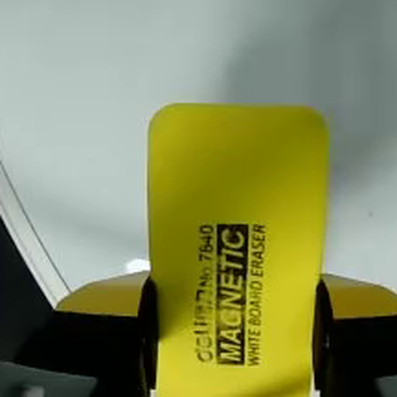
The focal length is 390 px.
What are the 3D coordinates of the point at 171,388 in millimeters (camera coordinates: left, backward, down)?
(9, -105, 57)

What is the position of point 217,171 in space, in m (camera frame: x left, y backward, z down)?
(-0.005, -0.095, -0.007)

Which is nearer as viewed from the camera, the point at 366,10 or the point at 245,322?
the point at 245,322

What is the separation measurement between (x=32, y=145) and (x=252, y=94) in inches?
4.74

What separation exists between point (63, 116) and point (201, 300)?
0.134 meters

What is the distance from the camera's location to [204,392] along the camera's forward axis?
10.4 cm

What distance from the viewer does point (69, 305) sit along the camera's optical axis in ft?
0.288

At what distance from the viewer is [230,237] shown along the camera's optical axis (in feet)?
0.316

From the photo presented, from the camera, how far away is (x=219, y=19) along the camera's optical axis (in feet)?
0.554

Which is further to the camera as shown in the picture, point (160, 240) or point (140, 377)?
point (160, 240)

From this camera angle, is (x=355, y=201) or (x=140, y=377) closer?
(x=140, y=377)

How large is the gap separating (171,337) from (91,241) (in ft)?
0.367

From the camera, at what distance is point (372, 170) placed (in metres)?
0.172

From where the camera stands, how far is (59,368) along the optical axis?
69mm

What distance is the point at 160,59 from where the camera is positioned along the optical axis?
0.177 m

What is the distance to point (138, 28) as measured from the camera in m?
0.176

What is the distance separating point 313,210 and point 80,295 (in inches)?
2.43
